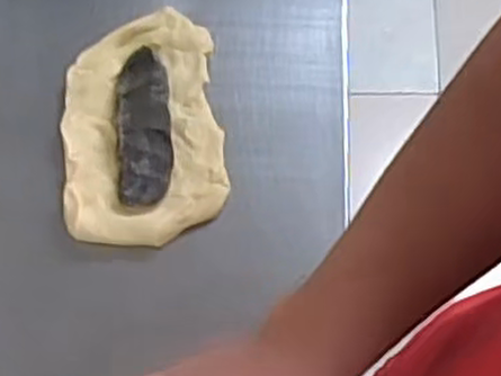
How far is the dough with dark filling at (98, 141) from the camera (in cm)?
60.8
